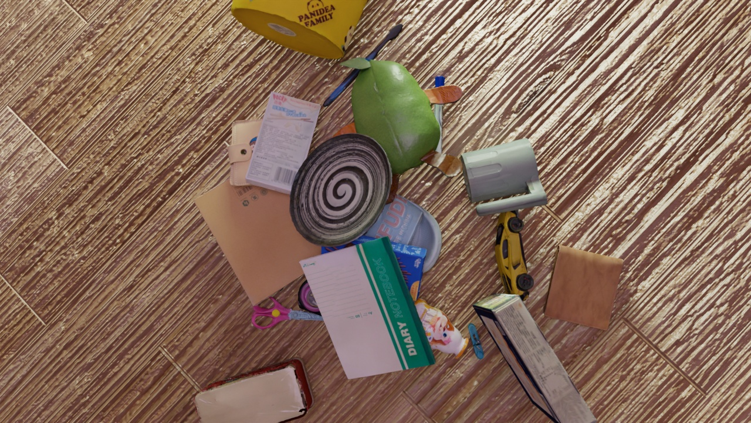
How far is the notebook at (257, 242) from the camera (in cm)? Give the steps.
Edge pixels: (226, 180), (289, 284)
Physical span ≈ 19.6 cm
Span in the image = √((289 − 226)² + (284 − 180)²) = 122 px
Focal length ≈ 540 px
Depth = focal length × physical span ÷ span in the image = 540 × 19.6 ÷ 122 = 86.8 cm
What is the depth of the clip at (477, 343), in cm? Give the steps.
Edge pixels: (470, 323), (481, 359)
Physical span ≈ 5.9 cm
Span in the image = √((481 − 470)² + (359 − 323)²) = 38 px
Depth = focal length × physical span ÷ span in the image = 540 × 5.9 ÷ 38 = 83.8 cm
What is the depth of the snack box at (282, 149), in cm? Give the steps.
Edge pixels: (295, 98), (269, 189)
Physical span ≈ 15.4 cm
Span in the image = √((295 − 269)² + (189 − 98)²) = 95 px
Depth = focal length × physical span ÷ span in the image = 540 × 15.4 ÷ 95 = 87.5 cm
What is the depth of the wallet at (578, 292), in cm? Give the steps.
Edge pixels: (591, 252), (574, 323)
Physical span ≈ 11.4 cm
Span in the image = √((591 − 574)² + (323 − 252)²) = 73 px
Depth = focal length × physical span ÷ span in the image = 540 × 11.4 ÷ 73 = 84.3 cm
